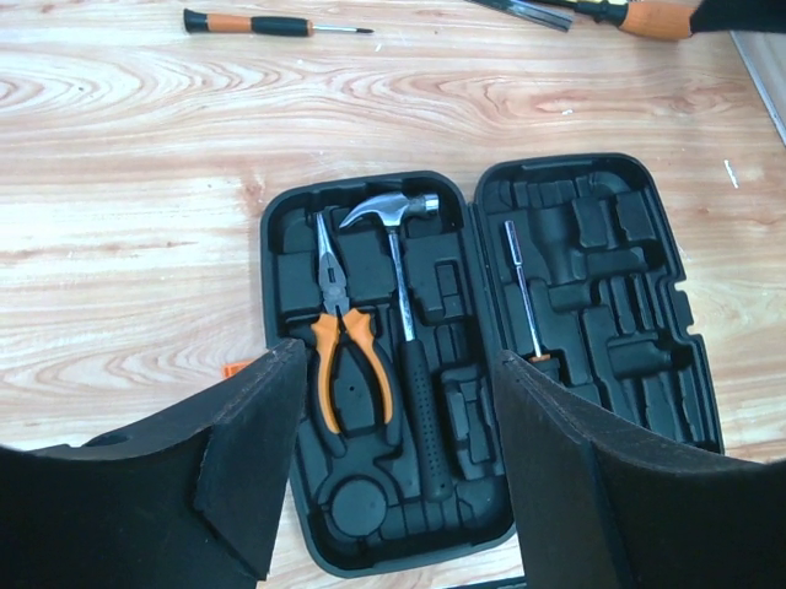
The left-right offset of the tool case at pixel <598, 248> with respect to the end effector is 14.5 centimetres to the right.
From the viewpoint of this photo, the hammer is 33.6 centimetres away.
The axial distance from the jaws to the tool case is 18.1 centimetres.
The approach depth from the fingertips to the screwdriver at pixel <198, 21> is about 30.2 centimetres.
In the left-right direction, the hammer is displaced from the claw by 1.0 centimetres to the left.
